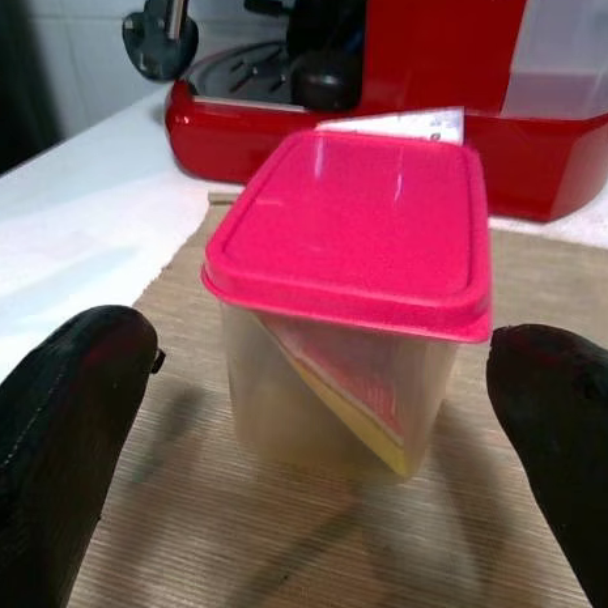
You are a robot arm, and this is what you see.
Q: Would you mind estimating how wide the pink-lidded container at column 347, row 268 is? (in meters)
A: 0.056 meters.
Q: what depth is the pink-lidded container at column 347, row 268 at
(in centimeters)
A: 11.3 centimeters.
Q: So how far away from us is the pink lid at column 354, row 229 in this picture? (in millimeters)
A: 127 millimeters.
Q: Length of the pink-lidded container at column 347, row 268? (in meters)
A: 0.105 meters.
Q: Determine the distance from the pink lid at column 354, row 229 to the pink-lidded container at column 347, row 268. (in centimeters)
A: 1.8 centimeters.
